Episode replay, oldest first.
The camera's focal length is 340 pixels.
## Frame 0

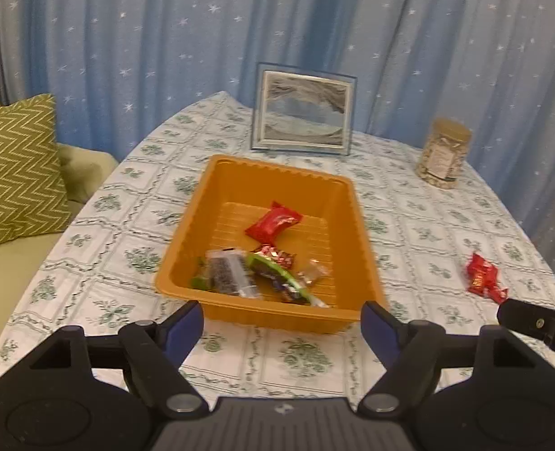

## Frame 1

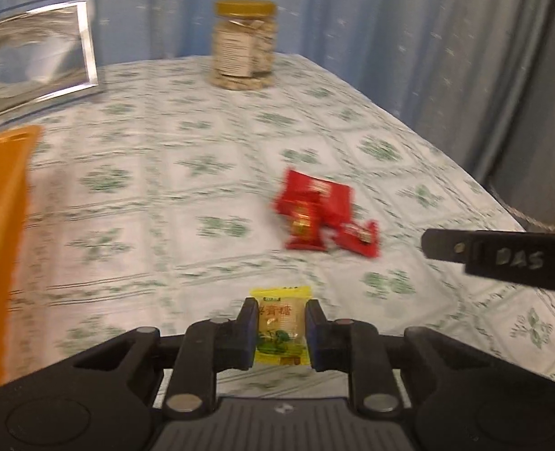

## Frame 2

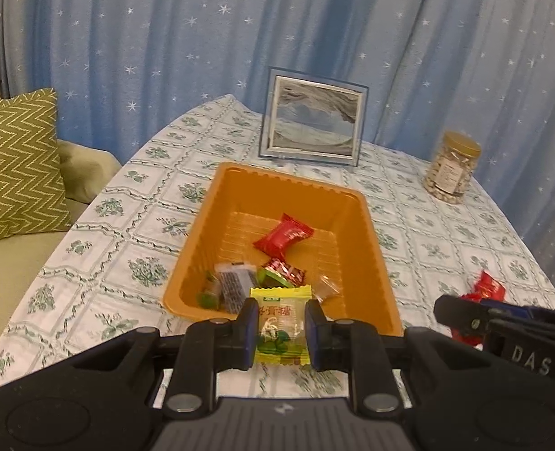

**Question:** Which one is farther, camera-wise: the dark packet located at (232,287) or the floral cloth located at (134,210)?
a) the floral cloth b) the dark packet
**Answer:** a

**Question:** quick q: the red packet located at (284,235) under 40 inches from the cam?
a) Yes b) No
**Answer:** a

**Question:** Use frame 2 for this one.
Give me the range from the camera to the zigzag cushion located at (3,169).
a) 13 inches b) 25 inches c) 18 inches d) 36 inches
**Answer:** b

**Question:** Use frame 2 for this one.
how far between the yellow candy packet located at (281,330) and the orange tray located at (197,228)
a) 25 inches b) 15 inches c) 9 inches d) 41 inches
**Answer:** c

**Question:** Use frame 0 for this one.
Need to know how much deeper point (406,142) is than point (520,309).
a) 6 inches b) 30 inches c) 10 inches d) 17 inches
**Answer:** b

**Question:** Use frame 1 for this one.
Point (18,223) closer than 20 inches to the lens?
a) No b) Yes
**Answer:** b

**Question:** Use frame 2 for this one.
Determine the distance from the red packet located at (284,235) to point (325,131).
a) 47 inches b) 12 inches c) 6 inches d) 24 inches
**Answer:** b

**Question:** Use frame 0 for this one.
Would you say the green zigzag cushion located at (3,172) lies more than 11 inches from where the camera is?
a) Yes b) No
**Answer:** a

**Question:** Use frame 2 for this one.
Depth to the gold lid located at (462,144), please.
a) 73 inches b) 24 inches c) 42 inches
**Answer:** b

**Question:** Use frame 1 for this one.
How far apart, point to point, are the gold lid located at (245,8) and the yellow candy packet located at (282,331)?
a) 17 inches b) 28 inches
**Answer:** a

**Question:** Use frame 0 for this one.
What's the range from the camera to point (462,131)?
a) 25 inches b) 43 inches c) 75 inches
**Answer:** a

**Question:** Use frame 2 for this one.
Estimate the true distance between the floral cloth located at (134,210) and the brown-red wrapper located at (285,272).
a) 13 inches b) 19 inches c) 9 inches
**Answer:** c

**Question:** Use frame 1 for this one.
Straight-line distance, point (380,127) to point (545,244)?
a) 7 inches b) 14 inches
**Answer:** b

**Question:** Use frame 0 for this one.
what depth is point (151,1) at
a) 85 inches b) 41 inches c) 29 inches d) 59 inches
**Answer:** c

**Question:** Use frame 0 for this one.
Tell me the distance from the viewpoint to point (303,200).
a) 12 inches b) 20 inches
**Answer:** b

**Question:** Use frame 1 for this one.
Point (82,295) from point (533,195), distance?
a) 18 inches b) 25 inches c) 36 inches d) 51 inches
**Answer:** d

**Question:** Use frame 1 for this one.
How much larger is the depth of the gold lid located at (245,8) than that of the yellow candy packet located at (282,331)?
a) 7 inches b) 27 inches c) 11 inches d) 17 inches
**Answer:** c

